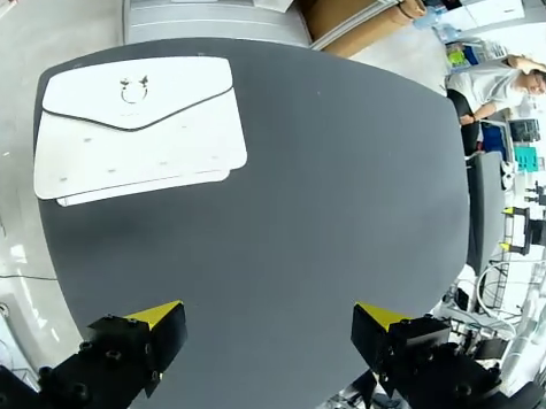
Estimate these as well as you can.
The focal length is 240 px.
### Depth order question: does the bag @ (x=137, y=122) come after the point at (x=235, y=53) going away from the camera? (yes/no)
No

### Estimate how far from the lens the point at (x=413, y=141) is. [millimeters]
512 millimeters

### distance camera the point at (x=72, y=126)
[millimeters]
147 millimeters

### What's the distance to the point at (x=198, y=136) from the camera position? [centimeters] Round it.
20 centimeters

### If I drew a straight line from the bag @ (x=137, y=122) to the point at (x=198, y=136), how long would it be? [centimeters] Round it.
6 centimeters

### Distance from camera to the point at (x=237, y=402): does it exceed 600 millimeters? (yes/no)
No

